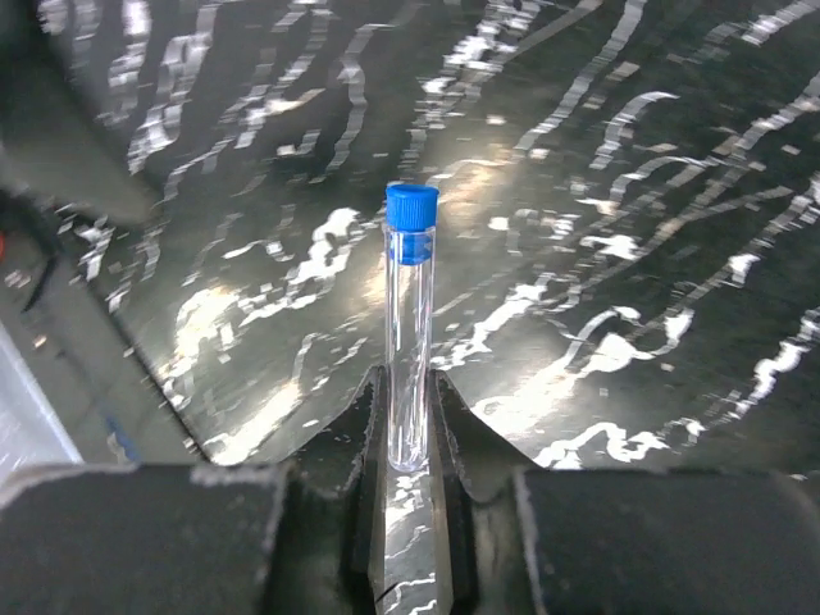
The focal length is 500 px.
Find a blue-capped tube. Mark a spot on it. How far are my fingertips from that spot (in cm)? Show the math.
Where the fingertips would meet: pixel (409, 378), depth ≈ 14.9 cm
Blue-capped tube: pixel (411, 204), depth ≈ 11.9 cm
Ahead = object depth - fingertip depth = 11.9 - 14.9 = -3.0 cm
Right of the fingertips ≈ 0.1 cm
Down from the fingertips ≈ -4.5 cm
Distance = sqrt(ahead^2 + right^2 + down^2) = sqrt((-3.0)^2 + 0.1^2 + (-4.5)^2) = 5.4 cm
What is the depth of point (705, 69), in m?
0.20
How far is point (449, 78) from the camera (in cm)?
24.6
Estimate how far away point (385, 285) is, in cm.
27.5
